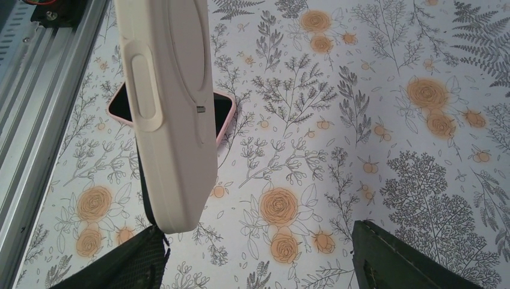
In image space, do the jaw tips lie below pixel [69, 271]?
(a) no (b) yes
(a) no
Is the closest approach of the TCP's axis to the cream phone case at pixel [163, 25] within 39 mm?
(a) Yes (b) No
(b) No
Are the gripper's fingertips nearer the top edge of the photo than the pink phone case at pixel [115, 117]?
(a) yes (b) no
(b) no
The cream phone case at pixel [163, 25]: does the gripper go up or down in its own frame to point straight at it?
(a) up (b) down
(a) up
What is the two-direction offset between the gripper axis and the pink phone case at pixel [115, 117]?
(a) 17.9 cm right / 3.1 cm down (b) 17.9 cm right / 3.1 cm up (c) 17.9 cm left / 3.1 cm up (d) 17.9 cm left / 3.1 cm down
(d) 17.9 cm left / 3.1 cm down
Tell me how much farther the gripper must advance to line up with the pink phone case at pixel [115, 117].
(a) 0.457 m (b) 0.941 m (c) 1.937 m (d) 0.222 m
(d) 0.222 m
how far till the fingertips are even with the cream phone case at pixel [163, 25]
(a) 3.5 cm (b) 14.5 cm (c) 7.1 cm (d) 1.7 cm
(d) 1.7 cm
